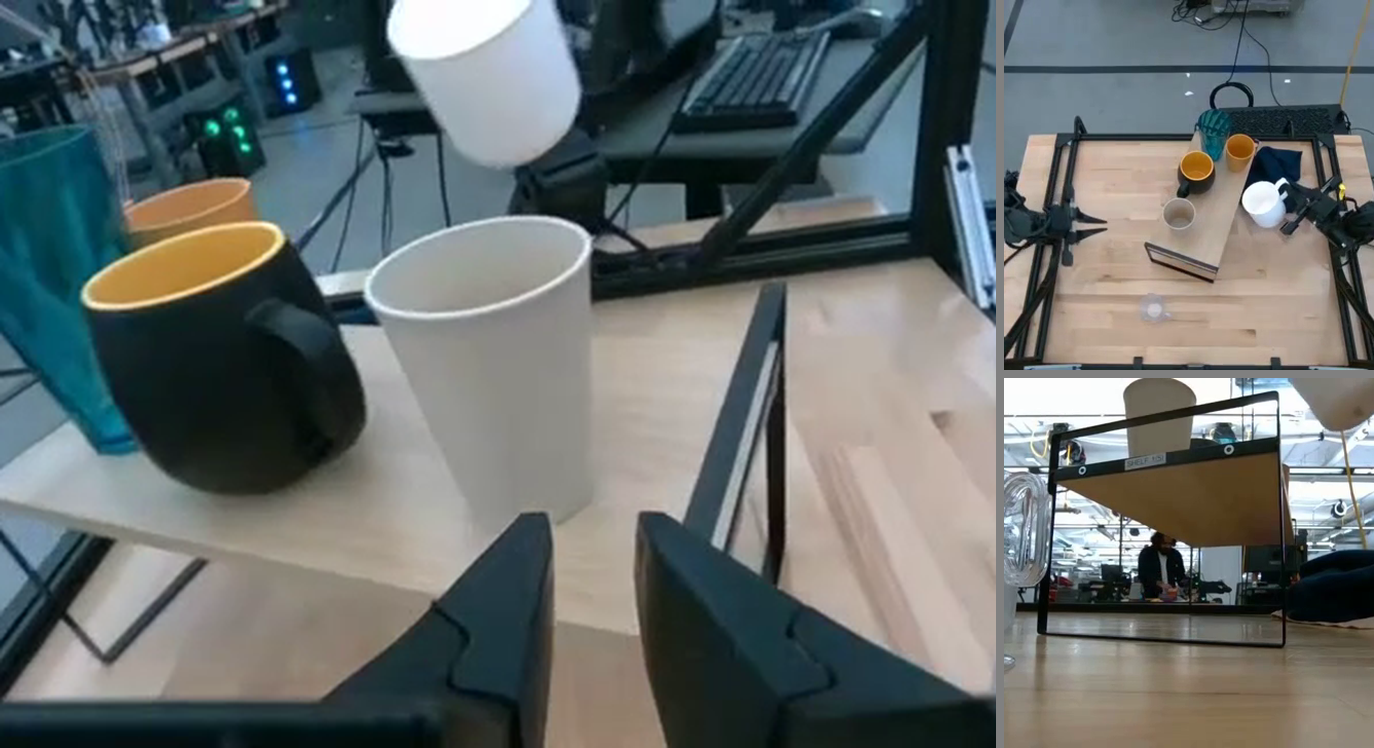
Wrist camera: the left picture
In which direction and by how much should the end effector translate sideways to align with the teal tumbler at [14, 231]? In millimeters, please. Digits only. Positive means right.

-246

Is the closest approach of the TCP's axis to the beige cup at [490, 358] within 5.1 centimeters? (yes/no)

Yes.

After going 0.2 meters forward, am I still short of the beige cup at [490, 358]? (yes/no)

No.

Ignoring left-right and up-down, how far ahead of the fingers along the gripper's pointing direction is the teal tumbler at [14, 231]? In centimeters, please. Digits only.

25.1

